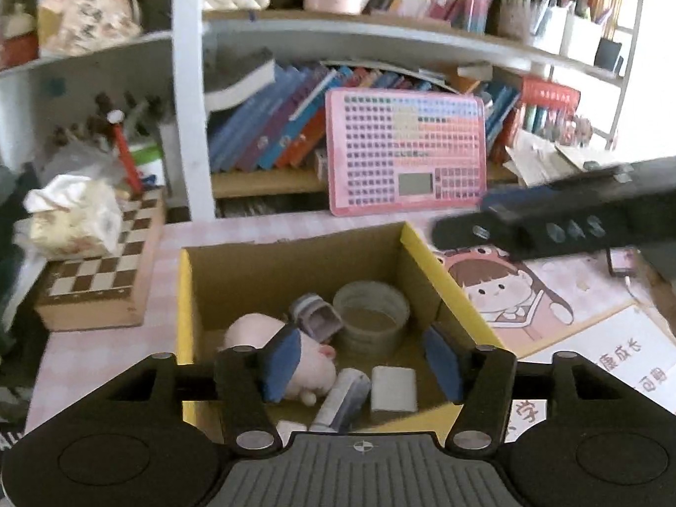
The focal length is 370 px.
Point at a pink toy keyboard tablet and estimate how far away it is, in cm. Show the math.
Pixel: (406, 151)
Endpoints: (404, 91), (408, 210)
Span in the image = √((408 - 404)² + (210 - 91)²) = 119 px
True span ≈ 21.7 cm
Depth = focal length × true span / span in the image = 370 × 21.7 / 119 = 67.5 cm
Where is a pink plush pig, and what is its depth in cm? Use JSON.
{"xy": [253, 332], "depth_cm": 30.4}
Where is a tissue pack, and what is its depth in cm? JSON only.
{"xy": [74, 218], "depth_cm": 35.9}
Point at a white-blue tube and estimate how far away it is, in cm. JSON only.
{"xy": [347, 396], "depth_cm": 31.1}
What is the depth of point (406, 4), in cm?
55.9
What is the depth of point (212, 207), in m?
0.590
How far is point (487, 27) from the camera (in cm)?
65.2
